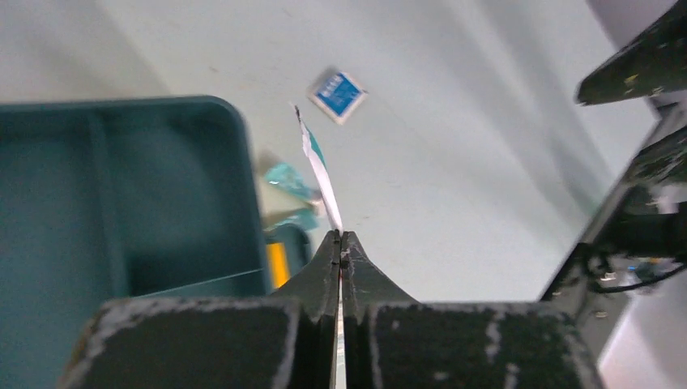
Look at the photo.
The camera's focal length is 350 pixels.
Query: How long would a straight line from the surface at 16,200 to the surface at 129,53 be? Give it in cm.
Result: 18.2 centimetres
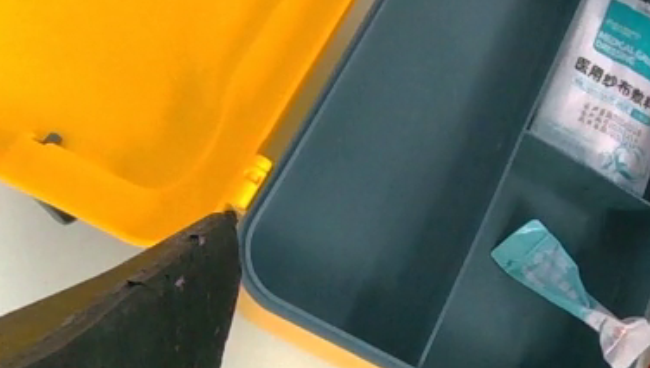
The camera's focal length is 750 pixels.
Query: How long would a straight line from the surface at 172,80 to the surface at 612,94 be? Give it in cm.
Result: 19.2 centimetres
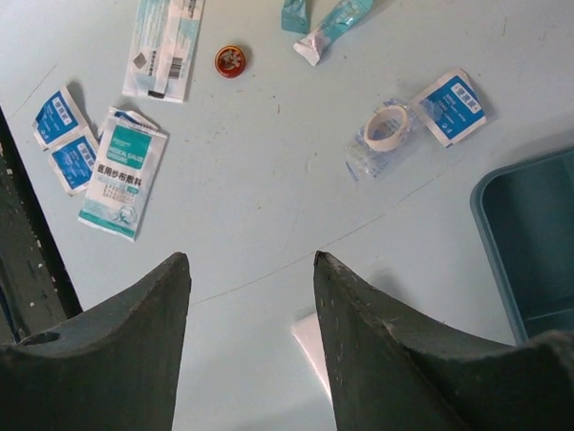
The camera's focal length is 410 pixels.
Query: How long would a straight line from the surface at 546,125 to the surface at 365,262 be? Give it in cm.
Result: 17.0 centimetres
